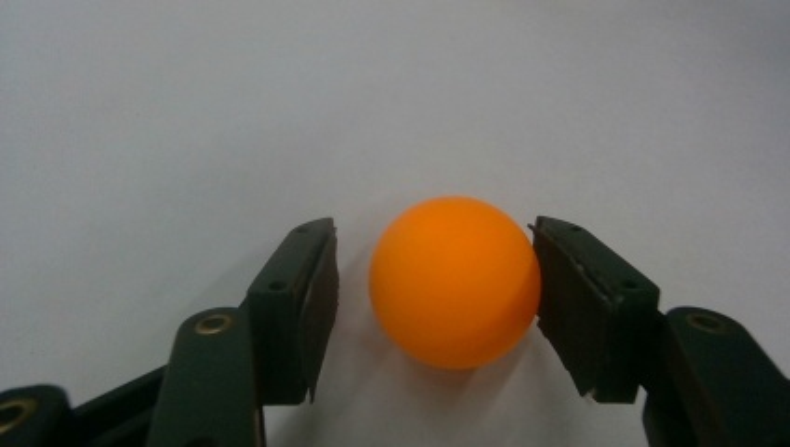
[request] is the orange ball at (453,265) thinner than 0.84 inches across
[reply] no
